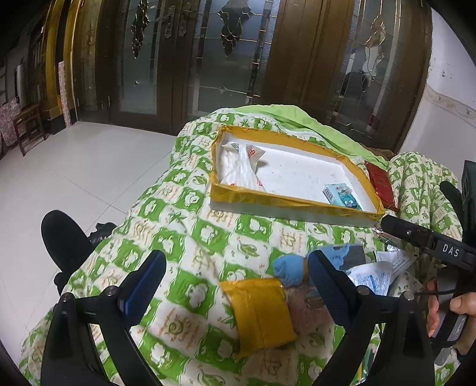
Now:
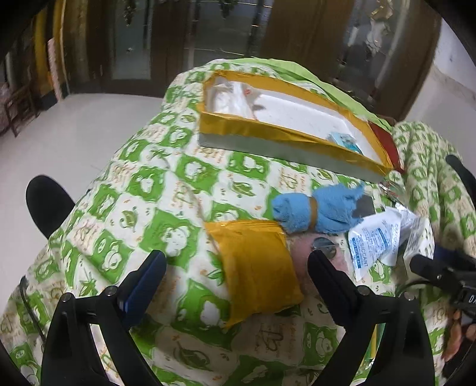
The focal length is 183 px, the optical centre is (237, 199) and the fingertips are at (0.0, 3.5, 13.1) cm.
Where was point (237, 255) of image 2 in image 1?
[245, 305]
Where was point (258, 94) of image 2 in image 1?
[261, 153]
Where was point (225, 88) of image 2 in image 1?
[232, 148]
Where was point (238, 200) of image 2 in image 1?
[245, 261]
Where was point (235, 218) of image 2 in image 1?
[243, 276]
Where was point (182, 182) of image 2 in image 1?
[199, 246]
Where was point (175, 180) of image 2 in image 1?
[193, 245]
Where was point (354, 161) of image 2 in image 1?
[347, 214]
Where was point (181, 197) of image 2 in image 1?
[200, 260]
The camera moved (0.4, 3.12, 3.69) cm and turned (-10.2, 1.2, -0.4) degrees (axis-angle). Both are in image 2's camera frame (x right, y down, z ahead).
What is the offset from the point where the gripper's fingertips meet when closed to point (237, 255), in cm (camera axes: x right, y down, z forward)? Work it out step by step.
Same point in image 1: (245, 305)
Lens distortion: too large to triangulate
Estimated depth: about 12.1 cm
Right of the camera = (x - centre x) * depth / focal length = (237 - 237) * 12.1 / 183 = 0.0 cm
Down from the camera = (y - centre y) * depth / focal length = (255 - 199) * 12.1 / 183 = 3.7 cm
Offset = (right, down, depth) - fingertips = (0.0, 3.7, 12.1) - (0.0, 3.5, 13.1) = (0.0, 0.2, -1.0) cm
Between the fingers? yes
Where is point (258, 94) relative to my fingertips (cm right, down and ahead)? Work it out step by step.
Same point in image 1: (261, 153)
Lens distortion: too large to triangulate
Estimated depth: about 24.2 cm
Right of the camera: about 3.2 cm
Down from the camera: about -15.9 cm
Offset = (right, down, depth) - fingertips = (3.2, -15.9, 24.2) - (0.0, 3.5, 13.1) = (3.2, -19.4, 11.1) cm
Between the fingers? no
